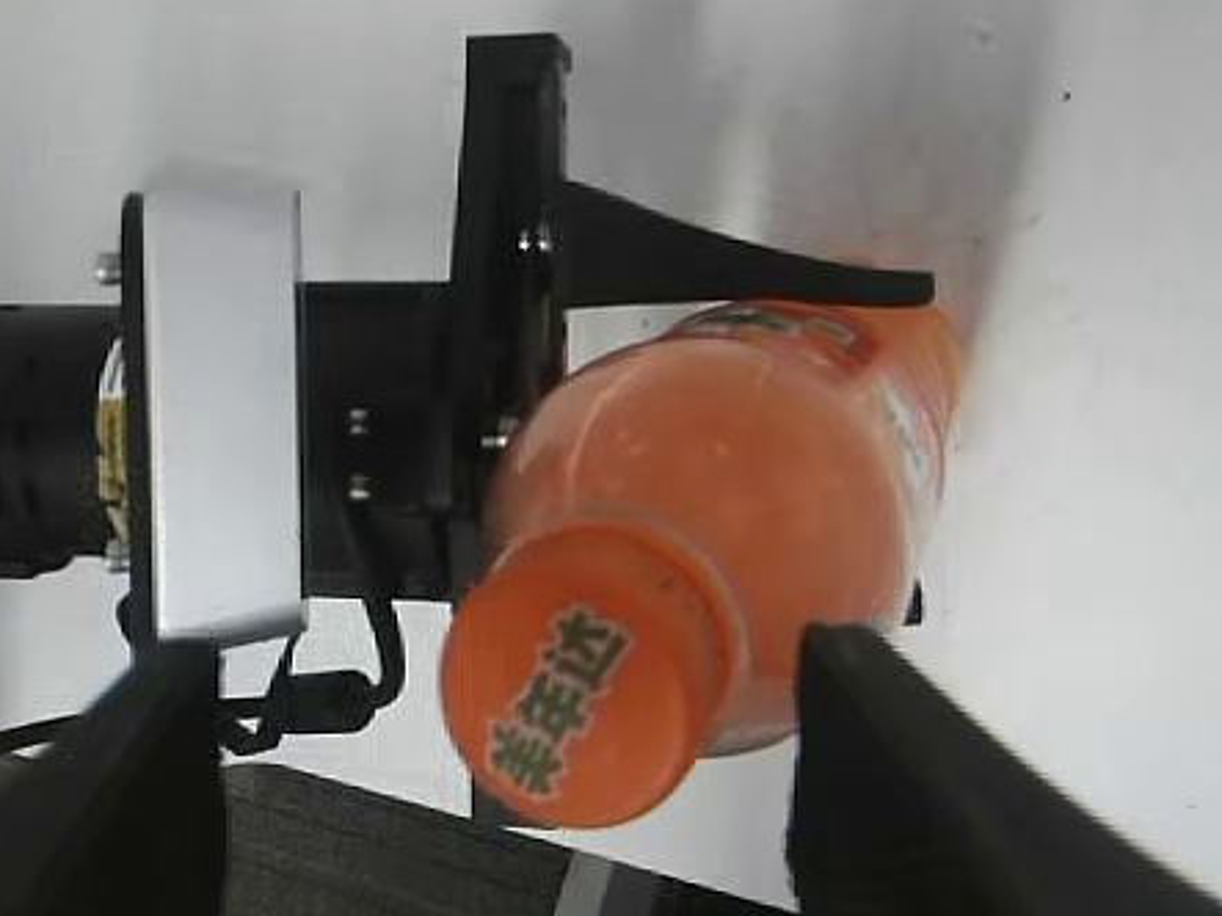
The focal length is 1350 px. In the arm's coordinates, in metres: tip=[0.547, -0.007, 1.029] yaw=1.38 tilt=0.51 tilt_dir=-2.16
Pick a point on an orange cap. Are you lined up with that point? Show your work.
Orange cap: pixel (594, 649)
Where the gripper would land: (590, 661)
Gap right in the image ≈ 0.000 m
Gap up in the image ≈ 0.001 m
Image right, in the arm's axes = (cos(yaw), sin(yaw)) = (cos(1.38), sin(1.38)) = (0.190, 0.982)
Image up, in the arm's axes = (-sin(yaw), cos(yaw)) = (-0.982, 0.190)
Move = gap right * image right + gap up * image up = 0.000 * (0.190, 0.982) + 0.001 * (-0.982, 0.190) = (-0.001, 0.000) m
Target = tip + move = (0.547, -0.007) + (-0.001, 0.000) = (0.546, -0.007) m
Length of the move = sqrt((-0.001)^2 + 0.000^2) = 0.001 m
Lined up (within 0.02 m)? 0.001 < 0.02, so yes
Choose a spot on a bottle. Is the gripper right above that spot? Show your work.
Bottle: pixel (718, 492)
Where the gripper would land: (590, 661)
Gap right in the image ≈ 0.001 m
Gap up in the image ≈ 0.008 m
Image right, in the arm's axes = (cos(yaw), sin(yaw)) = (cos(1.38), sin(1.38)) = (0.190, 0.982)
Image up, in the arm's axes = (-sin(yaw), cos(yaw)) = (-0.982, 0.190)
Move = gap right * image right + gap up * image up = 0.001 * (0.190, 0.982) + 0.008 * (-0.982, 0.190) = (-0.008, 0.003) m
Target = tip + move = (0.547, -0.007) + (-0.008, 0.003) = (0.539, -0.004) m
Length of the move = sqrt((-0.008)^2 + 0.003^2) = 0.009 m
Lined up (within 0.02 m)? 0.009 < 0.02, so yes
